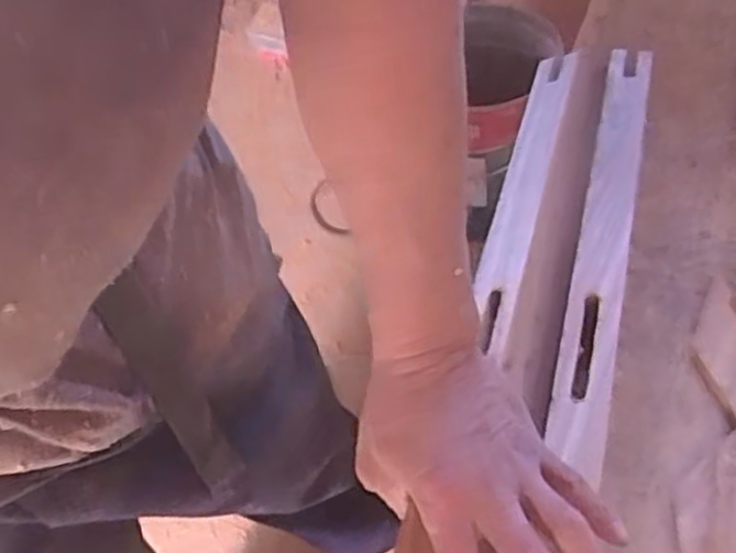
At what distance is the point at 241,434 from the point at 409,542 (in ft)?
0.851

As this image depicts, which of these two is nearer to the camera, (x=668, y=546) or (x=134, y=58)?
(x=134, y=58)

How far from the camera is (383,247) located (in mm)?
416

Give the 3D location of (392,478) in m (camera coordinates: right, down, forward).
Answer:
(0.015, 0.110, 0.434)

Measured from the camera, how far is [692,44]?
2.694 feet

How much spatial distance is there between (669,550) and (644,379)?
0.132m

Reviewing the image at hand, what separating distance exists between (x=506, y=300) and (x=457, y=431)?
12.8 centimetres

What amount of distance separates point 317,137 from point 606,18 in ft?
2.021

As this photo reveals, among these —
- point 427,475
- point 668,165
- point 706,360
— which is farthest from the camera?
point 668,165

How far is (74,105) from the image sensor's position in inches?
10.12

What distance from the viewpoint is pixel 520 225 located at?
560mm

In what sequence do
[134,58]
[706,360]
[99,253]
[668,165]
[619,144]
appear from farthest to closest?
[668,165] → [619,144] → [706,360] → [99,253] → [134,58]

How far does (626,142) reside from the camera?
637mm

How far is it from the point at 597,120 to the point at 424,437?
37.6 cm

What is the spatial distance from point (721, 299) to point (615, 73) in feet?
0.764

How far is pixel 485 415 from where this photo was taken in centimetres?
43.4

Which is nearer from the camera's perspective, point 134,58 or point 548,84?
point 134,58

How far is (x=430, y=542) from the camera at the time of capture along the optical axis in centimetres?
41.5

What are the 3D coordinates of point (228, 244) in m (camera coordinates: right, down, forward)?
(-0.102, -0.025, 0.595)

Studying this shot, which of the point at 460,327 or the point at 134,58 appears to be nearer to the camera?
the point at 134,58

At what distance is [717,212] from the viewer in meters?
0.653

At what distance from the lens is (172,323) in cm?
54.5

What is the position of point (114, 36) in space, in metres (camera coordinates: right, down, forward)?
(-0.081, -0.078, 0.257)
